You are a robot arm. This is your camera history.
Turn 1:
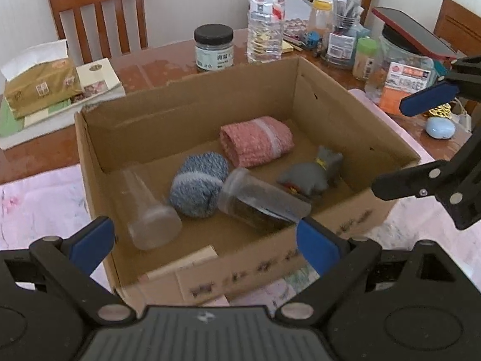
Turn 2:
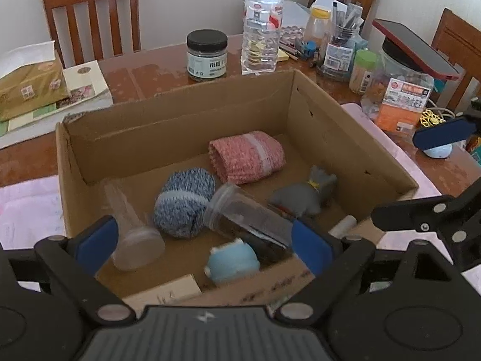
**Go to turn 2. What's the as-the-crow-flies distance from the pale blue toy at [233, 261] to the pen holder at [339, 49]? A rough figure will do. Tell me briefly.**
Straight line: 449 mm.

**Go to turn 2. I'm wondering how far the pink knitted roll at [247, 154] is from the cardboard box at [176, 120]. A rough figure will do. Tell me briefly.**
Best guess: 92 mm.

